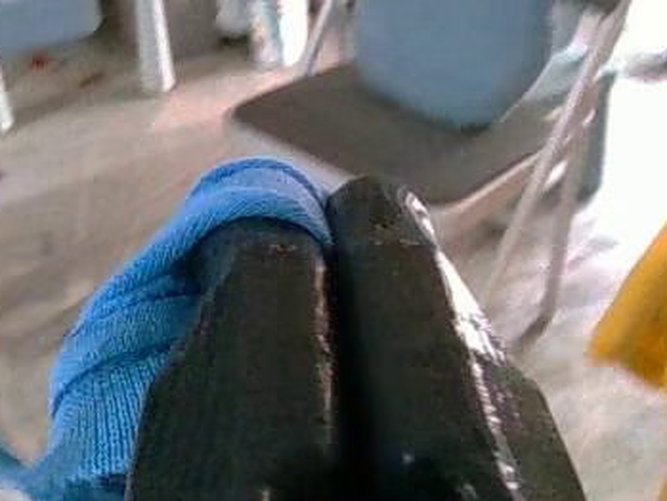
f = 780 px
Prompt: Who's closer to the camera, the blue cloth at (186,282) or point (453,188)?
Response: the blue cloth at (186,282)

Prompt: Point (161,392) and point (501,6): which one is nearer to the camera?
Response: point (161,392)

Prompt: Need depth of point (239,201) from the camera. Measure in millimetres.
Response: 88 mm

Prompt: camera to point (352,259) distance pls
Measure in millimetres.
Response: 81 mm

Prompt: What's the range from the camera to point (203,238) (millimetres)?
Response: 89 mm

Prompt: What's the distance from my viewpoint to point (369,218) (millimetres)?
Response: 88 mm

